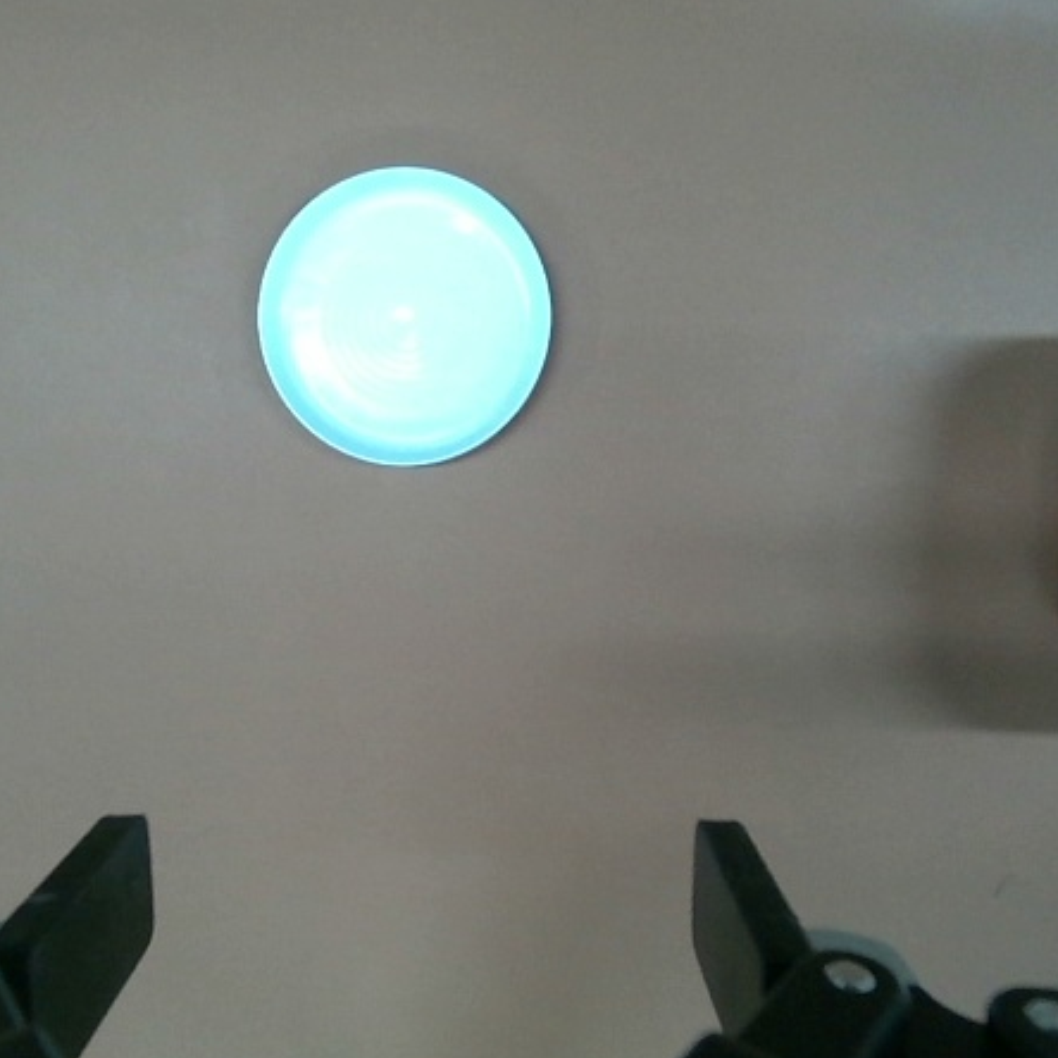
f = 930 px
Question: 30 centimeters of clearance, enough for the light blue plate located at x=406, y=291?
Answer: yes

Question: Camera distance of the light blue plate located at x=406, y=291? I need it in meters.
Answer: 0.589 meters

